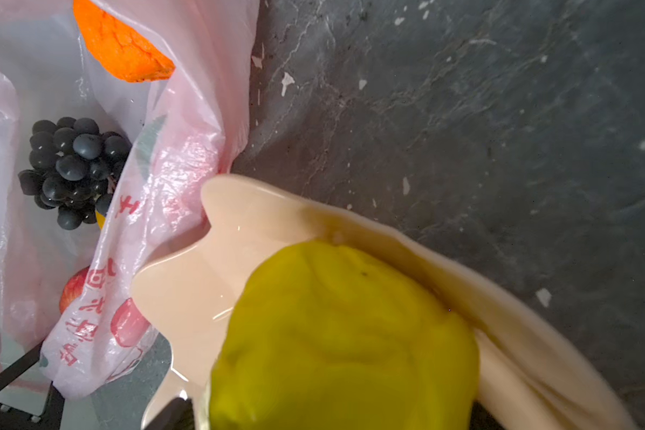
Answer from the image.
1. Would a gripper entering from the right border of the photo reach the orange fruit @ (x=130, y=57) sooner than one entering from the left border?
No.
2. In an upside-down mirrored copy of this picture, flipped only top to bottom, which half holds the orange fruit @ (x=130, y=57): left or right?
Left.
